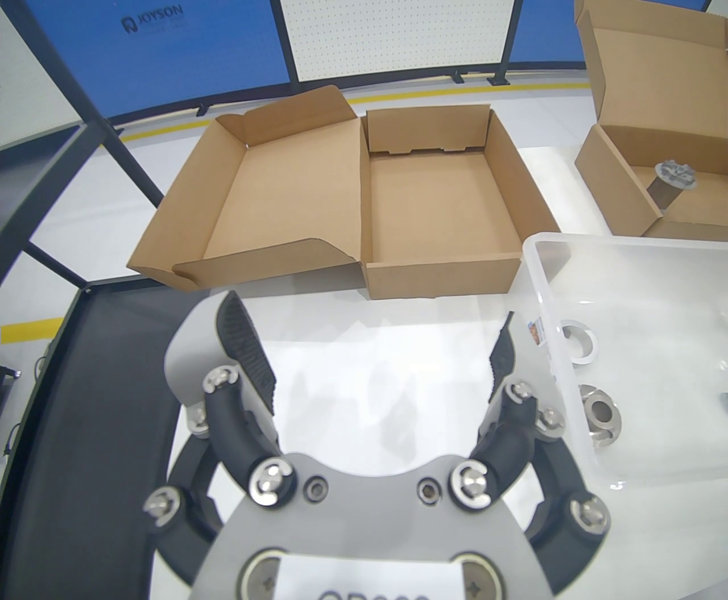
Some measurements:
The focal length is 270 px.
Checking: how far is pixel column 177, row 568 from my camera right now? Answer in inches. -> 2.2 in.
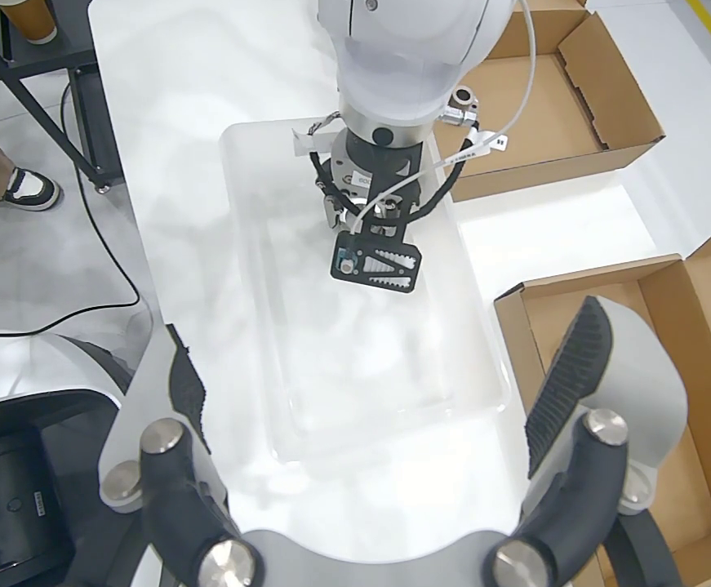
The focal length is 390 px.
Checking: how far is pixel column 274, row 528 from my camera right now? Answer in inches. -> 14.5 in.
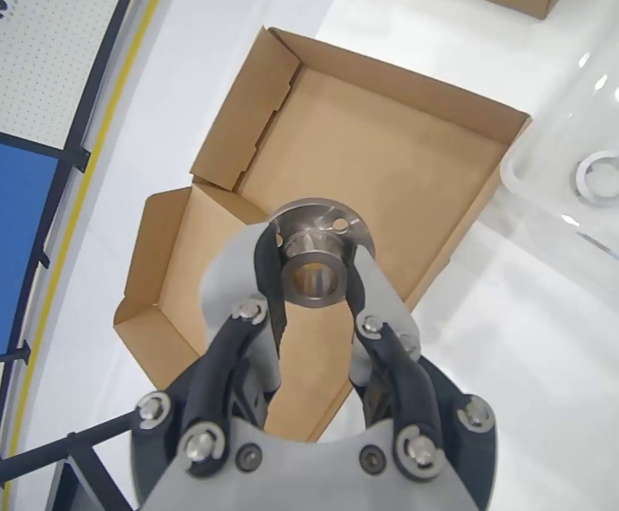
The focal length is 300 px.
Checking: how far is pixel column 21, row 320 from my camera right now? Answer in inches. -> 59.4 in.
